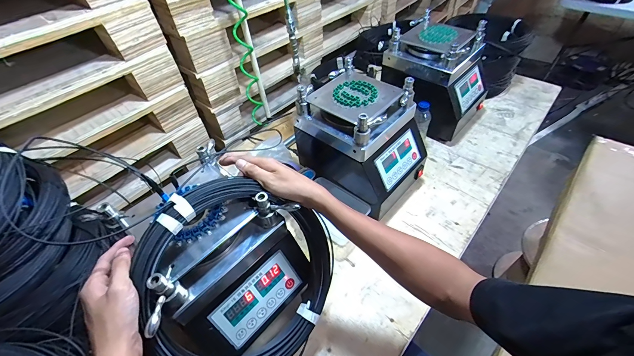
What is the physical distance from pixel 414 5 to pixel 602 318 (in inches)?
74.30

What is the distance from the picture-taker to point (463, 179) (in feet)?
2.713

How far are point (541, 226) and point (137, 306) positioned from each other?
1491 millimetres

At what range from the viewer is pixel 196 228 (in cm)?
43.2

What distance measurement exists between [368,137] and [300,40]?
28.34 inches

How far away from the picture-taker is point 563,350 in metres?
0.239

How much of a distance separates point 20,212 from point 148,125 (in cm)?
52.7

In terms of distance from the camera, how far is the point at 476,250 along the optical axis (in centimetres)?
153.2

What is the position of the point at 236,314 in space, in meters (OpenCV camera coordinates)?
(-0.132, 0.223, 0.459)

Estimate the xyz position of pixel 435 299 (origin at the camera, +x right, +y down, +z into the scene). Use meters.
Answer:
(0.167, 0.172, 0.396)

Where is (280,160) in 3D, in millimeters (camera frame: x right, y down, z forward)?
(-100, -49, 780)

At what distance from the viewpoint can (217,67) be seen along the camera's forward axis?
35.71 inches

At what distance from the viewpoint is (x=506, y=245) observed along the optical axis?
153.2cm

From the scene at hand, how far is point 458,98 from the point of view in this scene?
0.837 metres

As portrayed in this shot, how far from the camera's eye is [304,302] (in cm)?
51.1

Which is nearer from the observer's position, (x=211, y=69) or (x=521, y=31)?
(x=211, y=69)

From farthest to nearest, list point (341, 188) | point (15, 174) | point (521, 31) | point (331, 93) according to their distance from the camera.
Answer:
point (521, 31), point (341, 188), point (331, 93), point (15, 174)

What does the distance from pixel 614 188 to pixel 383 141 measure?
85.7cm

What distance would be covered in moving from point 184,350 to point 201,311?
0.171ft

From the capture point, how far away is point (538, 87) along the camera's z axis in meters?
1.111

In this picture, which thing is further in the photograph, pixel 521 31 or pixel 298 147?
pixel 521 31

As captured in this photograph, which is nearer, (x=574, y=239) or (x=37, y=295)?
(x=37, y=295)

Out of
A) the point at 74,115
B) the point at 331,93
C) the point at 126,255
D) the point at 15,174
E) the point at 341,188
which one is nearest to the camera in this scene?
the point at 126,255
